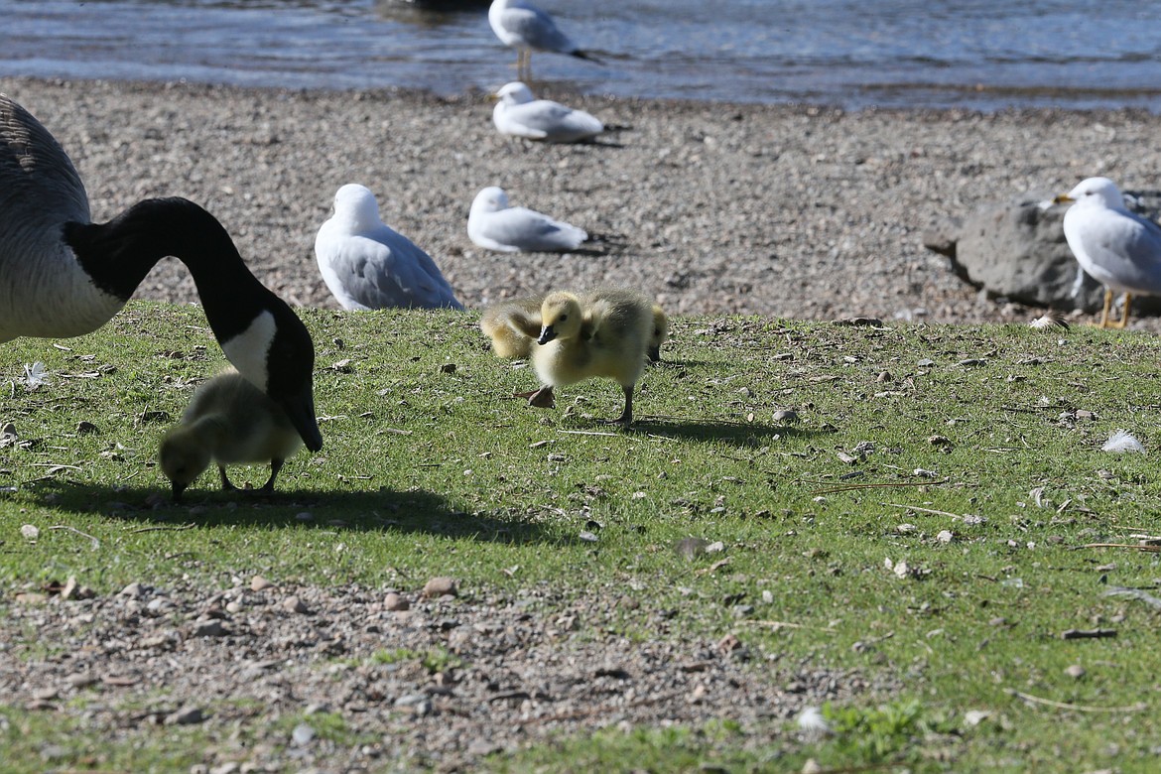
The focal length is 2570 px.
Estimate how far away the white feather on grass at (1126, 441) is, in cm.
1388.3
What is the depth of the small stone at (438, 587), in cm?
1000.8
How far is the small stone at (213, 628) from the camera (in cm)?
921.1
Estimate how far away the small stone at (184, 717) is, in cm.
789.1
